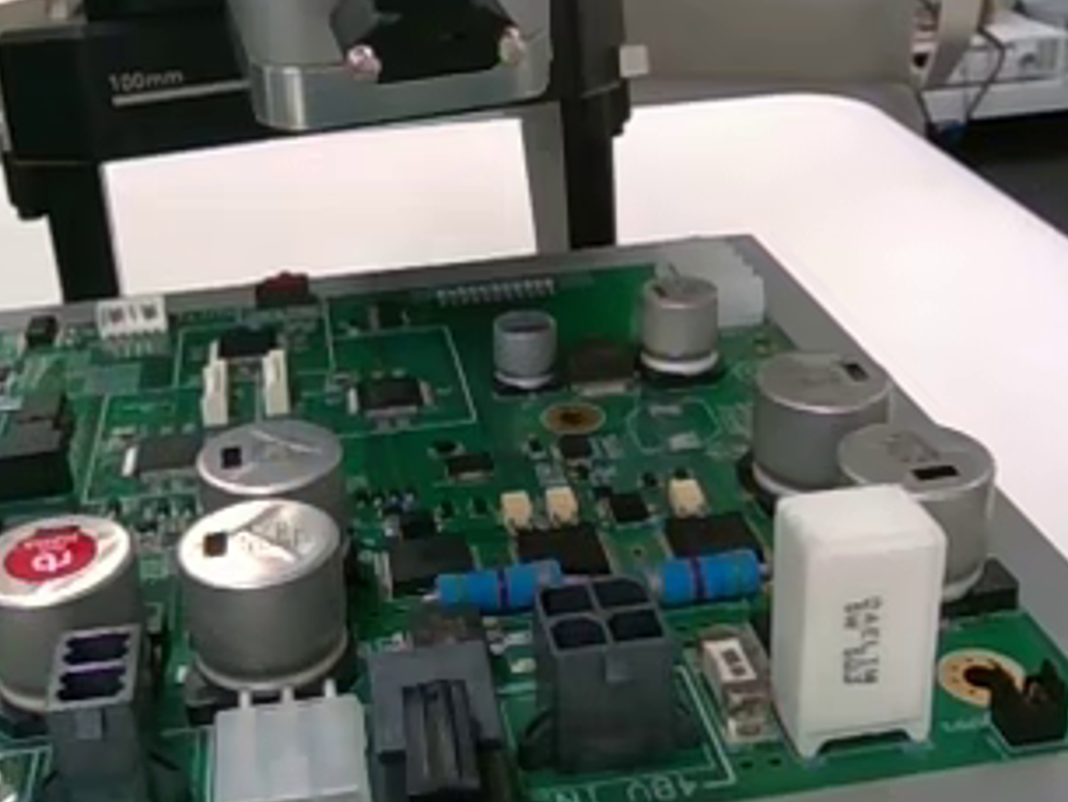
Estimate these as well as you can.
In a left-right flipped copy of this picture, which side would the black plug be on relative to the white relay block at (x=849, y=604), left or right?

right

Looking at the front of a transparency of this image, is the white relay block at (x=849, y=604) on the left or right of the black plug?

right

